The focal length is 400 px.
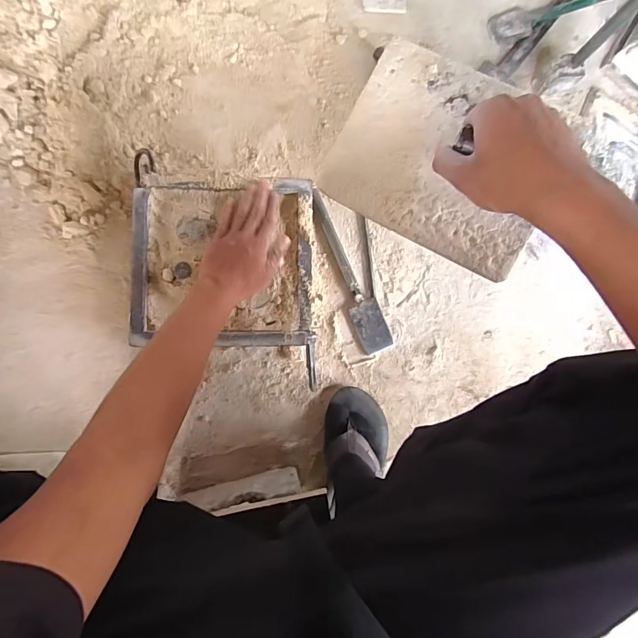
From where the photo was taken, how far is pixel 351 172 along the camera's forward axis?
15.19 inches

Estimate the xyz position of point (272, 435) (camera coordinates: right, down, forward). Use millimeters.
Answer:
(-78, 194, 666)

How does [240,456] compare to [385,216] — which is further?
[240,456]

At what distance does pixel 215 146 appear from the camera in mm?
679

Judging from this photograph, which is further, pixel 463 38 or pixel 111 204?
pixel 463 38

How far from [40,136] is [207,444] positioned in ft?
1.832

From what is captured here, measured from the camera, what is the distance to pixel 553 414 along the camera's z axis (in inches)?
12.01

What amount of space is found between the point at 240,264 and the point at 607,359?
1.285ft

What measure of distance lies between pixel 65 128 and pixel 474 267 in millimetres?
639

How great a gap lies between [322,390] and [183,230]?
0.337 metres

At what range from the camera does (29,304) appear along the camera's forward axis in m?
0.625

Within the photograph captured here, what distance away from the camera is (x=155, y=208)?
21.57 inches

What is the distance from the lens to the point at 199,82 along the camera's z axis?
2.233 ft

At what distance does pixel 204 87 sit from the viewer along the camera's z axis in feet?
2.236

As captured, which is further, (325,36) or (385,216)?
(325,36)

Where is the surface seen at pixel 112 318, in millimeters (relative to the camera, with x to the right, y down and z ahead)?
(-335, -1, 646)

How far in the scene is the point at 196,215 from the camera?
0.548 metres

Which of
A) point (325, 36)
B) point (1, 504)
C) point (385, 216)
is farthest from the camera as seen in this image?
point (325, 36)

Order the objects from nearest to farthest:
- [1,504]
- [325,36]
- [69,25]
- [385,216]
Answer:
[1,504] → [385,216] → [69,25] → [325,36]

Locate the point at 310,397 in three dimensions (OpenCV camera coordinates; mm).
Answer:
(-14, 134, 676)

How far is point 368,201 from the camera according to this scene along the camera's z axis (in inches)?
15.13

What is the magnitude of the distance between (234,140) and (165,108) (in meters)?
0.125

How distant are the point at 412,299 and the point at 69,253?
57.8 centimetres
